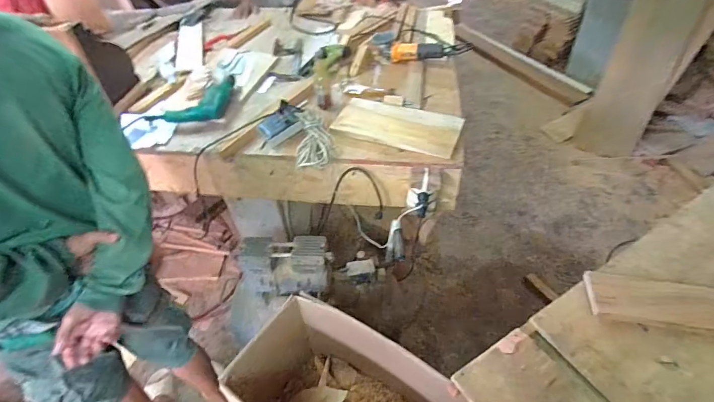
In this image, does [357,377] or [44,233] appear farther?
[357,377]

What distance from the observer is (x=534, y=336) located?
0.750m

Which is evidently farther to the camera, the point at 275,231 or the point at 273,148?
the point at 275,231

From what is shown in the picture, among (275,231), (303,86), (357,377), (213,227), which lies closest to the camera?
(357,377)

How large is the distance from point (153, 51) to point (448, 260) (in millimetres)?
1688

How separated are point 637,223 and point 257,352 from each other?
194.8 centimetres

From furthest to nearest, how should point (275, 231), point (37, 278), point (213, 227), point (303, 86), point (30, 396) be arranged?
point (213, 227) → point (275, 231) → point (303, 86) → point (30, 396) → point (37, 278)

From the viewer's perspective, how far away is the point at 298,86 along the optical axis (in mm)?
1444

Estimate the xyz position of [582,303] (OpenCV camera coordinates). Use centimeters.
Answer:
(44.4, 20.1, 75.8)

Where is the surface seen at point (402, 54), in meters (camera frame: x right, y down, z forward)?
(0.188, -0.609, 1.606)

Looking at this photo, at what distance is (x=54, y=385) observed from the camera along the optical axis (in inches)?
35.16

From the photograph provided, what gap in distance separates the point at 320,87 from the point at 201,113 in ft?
1.371

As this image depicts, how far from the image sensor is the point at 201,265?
1963mm

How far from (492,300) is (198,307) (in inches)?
54.69

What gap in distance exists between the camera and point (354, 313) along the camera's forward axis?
1359mm

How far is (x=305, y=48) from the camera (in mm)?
1747

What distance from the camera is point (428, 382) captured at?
3.793ft

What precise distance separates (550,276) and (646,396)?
1.244m

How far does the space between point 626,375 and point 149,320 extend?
1057mm

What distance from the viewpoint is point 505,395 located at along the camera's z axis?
2.127ft

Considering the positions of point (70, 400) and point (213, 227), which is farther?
point (213, 227)

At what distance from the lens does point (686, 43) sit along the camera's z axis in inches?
81.46

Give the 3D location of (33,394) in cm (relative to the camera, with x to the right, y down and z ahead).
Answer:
(-78.2, 46.9, 93.4)
